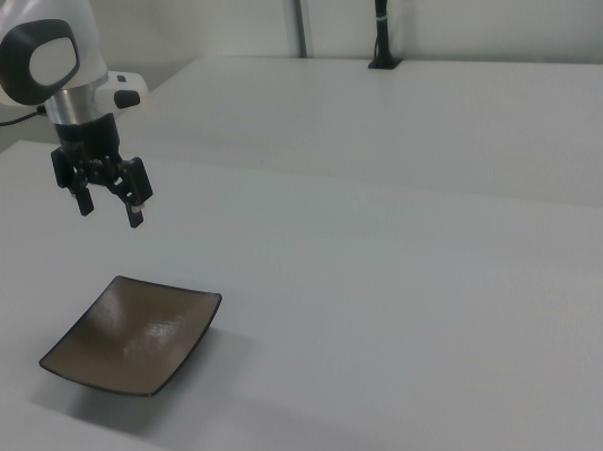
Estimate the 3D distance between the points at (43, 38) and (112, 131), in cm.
18.0
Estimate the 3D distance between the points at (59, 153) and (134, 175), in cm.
12.9
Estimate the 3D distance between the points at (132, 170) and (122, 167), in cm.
1.4
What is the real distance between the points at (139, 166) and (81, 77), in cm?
14.0
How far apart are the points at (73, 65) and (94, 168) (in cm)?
17.5
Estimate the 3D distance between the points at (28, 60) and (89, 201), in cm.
30.7
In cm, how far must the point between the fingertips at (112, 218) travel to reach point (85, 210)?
4.5
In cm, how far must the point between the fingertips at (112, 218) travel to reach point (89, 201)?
4.7
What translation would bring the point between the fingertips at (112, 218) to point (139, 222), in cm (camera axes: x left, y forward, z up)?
-4.4, -3.4, -0.6
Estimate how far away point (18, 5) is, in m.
0.752
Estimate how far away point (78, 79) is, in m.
0.826
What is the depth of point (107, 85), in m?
0.849
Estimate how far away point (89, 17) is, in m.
0.818
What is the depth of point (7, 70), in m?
0.723
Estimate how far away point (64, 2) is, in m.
0.781
